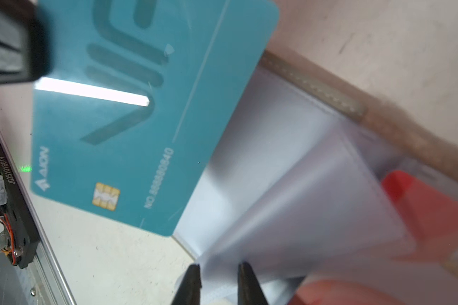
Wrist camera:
In a 1x2 grid whose cells are indexed by increasing x, which cell contains the red-and-white card at [436, 222], column 0 or column 1? Return JSON.
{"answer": "column 1"}
If the gripper and the red-and-white card at [436, 222] were listed in the camera's left-to-right order, would the red-and-white card at [436, 222] come first? Return JSON.
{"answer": "no"}
Drag the light blue VIP card at [141, 94] horizontally toward the nearest side edge of the frame. Which of its sides is at the back, left or right? Return JSON.
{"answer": "right"}
If the robot grabbed at the view's centre and missed the light blue VIP card at [141, 94], on which side of the light blue VIP card at [141, 94] did that attempt land, left or right? Return JSON.
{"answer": "right"}
